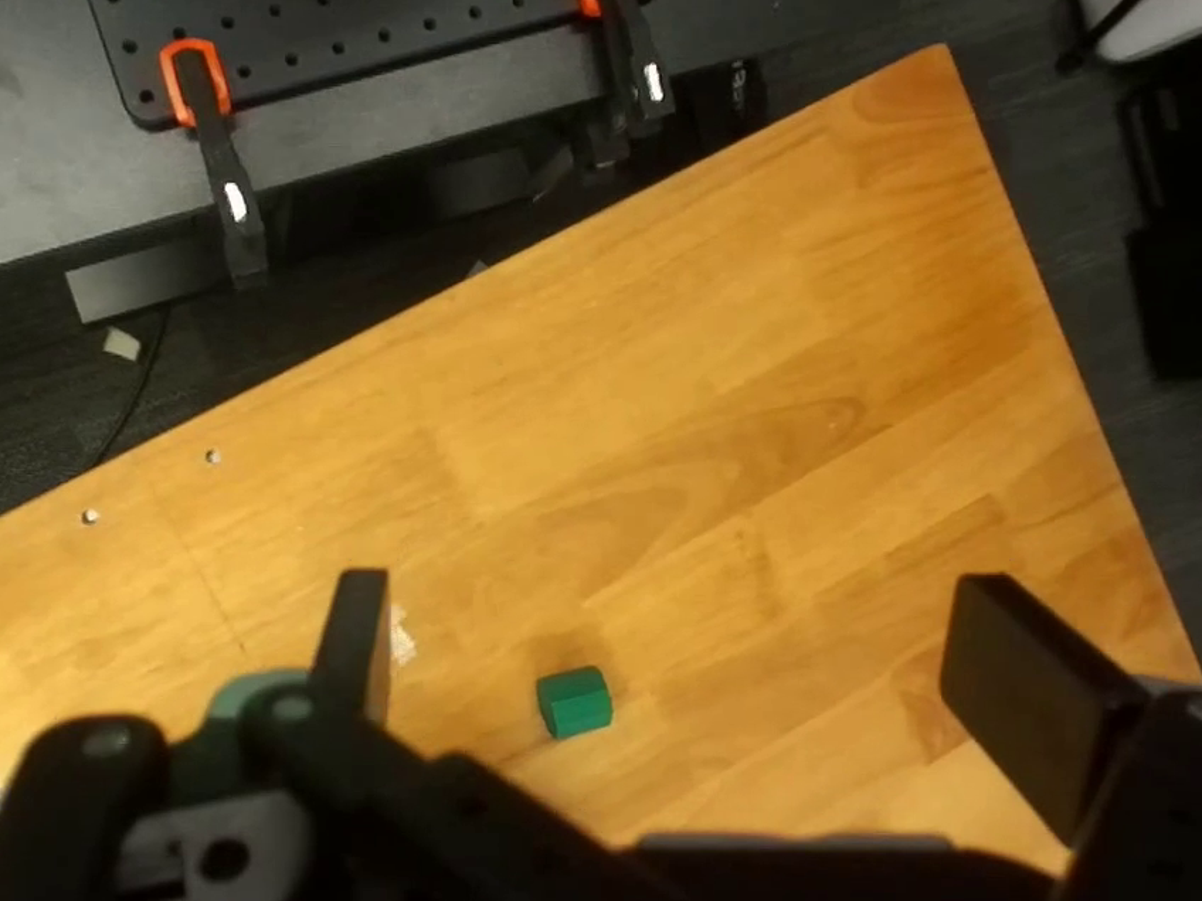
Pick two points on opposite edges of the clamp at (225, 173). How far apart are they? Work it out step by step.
True size ~ 12.0 cm
Endpoints: (181, 40), (260, 278)
Size in the image = sqrt((260 - 181)**2 + (278 - 40)**2) = 251 px
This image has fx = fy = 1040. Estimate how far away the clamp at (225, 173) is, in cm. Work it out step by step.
Distance = focal length * true size / size in the image = 1040 * 12.0 / 251 = 49.7 cm
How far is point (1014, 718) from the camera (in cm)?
14.1
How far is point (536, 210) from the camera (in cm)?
135.2
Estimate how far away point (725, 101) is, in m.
1.352
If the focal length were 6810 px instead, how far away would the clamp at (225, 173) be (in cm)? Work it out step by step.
Distance = focal length * true size / size in the image = 6810 * 12.0 / 251 = 325.6 cm
